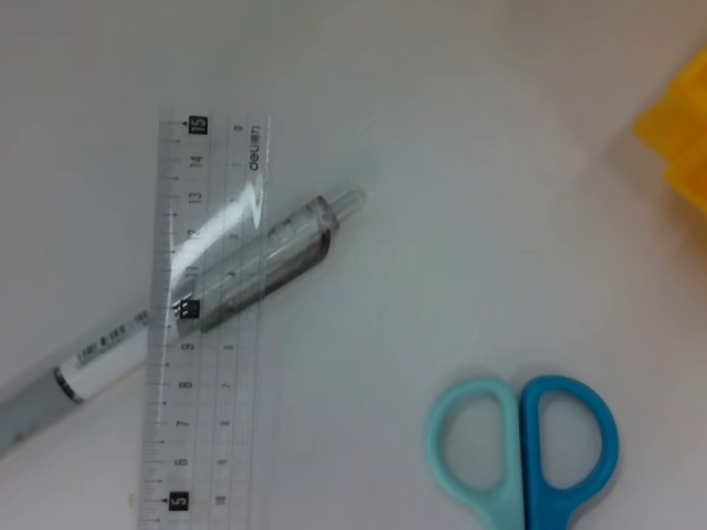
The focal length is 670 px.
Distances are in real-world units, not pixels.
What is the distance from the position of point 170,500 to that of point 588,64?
0.580ft

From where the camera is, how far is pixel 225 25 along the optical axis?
8.09 inches

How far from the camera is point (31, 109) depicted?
7.78 inches

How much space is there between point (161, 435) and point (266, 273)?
52 mm

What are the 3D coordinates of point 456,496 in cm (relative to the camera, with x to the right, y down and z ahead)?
(2.6, 6.3, 18.4)

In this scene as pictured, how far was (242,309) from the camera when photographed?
188 millimetres

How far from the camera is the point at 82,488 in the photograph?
0.18 metres

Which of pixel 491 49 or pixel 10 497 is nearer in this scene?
pixel 10 497

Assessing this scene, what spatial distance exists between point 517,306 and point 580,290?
1.9cm

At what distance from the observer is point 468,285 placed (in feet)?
0.64

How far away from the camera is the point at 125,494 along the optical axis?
0.591ft

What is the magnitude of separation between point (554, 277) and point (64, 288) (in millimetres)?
140

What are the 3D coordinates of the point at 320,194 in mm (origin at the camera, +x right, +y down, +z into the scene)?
(-12, -21, 198)

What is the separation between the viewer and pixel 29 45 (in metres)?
0.20

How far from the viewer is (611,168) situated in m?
0.20

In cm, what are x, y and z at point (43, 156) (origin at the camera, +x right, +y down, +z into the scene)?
(-9.2, -3.2, 19.5)

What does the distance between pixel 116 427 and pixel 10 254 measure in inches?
2.27

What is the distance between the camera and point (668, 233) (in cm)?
20.2

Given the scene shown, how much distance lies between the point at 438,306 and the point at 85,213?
0.10 m
